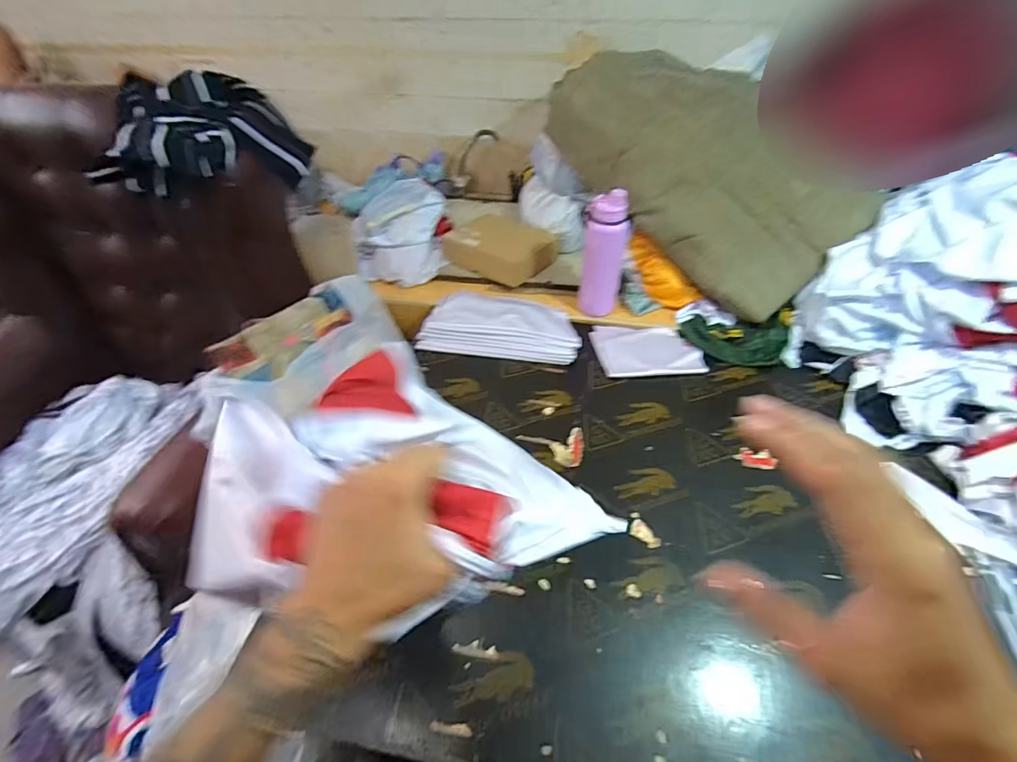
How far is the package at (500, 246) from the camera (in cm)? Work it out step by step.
Edges: (454, 228), (547, 268)
Physical size ≈ 29.0 cm
Size in the image = √((547 − 454)² + (268 − 228)²) = 101 px
Focal length ≈ 450 px
Distance = focal length × physical size ÷ size in the image = 450 × 29.0 ÷ 101 = 129.2 cm
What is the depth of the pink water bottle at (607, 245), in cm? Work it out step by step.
Edges: (612, 189), (599, 317)
Physical size ≈ 30.2 cm
Size in the image = √((612 − 599)² + (317 − 189)²) = 129 px
Distance = focal length × physical size ÷ size in the image = 450 × 30.2 ÷ 129 = 105.3 cm
